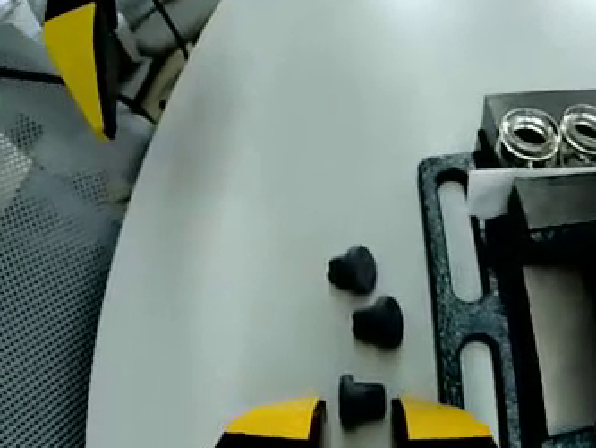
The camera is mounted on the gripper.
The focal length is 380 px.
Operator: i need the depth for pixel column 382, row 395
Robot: 12 centimetres
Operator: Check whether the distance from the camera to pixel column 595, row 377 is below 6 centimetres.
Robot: no
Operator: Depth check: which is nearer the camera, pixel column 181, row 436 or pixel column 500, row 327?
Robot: pixel column 500, row 327
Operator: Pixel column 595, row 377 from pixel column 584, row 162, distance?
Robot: 7 centimetres
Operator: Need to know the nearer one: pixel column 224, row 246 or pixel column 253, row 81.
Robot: pixel column 224, row 246
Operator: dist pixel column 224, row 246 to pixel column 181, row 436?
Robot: 9 centimetres
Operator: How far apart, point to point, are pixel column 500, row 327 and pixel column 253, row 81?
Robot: 21 centimetres
